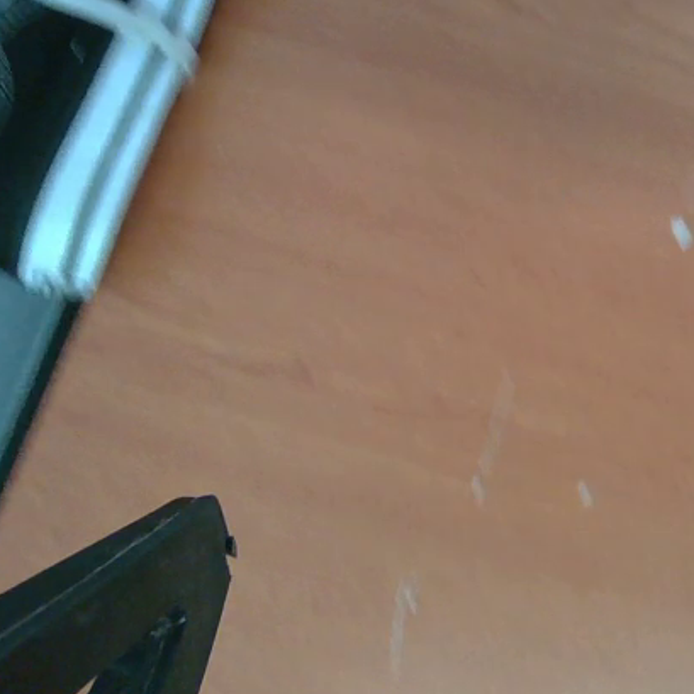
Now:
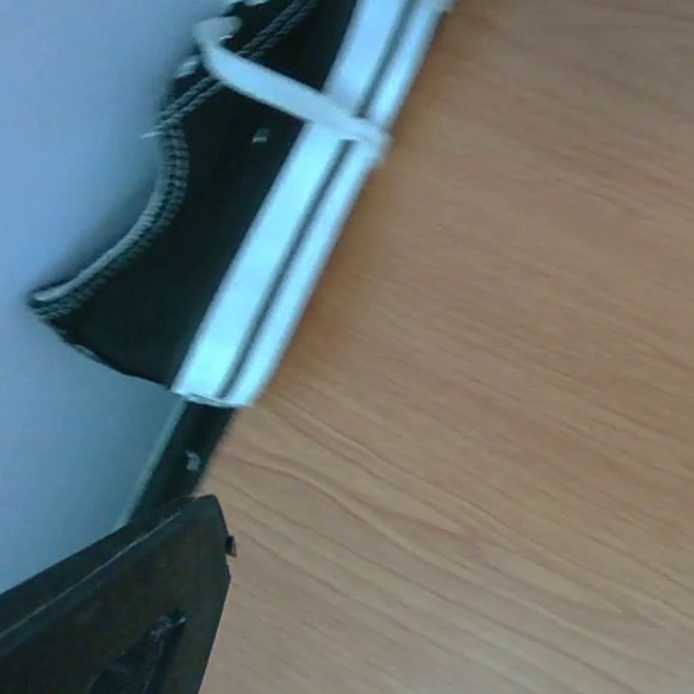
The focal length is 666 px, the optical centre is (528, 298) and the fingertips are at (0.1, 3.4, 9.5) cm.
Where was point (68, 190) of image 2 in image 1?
out of view
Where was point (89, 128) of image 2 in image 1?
out of view
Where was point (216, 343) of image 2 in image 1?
[52, 221]
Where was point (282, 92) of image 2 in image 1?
[90, 3]
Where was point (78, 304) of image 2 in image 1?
out of view
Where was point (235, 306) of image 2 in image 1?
[66, 188]
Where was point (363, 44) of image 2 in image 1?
out of view
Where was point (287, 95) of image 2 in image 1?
[95, 6]
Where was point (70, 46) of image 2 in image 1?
out of view
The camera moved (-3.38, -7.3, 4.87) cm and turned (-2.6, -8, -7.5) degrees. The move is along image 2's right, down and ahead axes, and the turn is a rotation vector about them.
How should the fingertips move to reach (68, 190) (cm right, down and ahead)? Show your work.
In image 1: out of view, so can't triangulate
Estimated depth ~ 20.9 cm
Right of the camera ~ -14.6 cm
Down from the camera ~ -3.4 cm
Offset = (right, down, depth) - fingertips = (-14.6, -3.4, 20.9) - (0.1, 3.4, 9.5) = (-14.7, -6.8, 11.4) cm
If I closed now, would that point be between the fingertips? no
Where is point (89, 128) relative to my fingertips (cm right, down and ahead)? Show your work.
In image 1: out of view, so can't triangulate
Estimated depth ~ 20.6 cm
Right of the camera ~ -13.8 cm
Down from the camera ~ -5.4 cm
Offset = (right, down, depth) - fingertips = (-13.8, -5.4, 20.6) - (0.1, 3.4, 9.5) = (-13.9, -8.8, 11.1) cm
If I closed now, would that point be between the fingertips? no
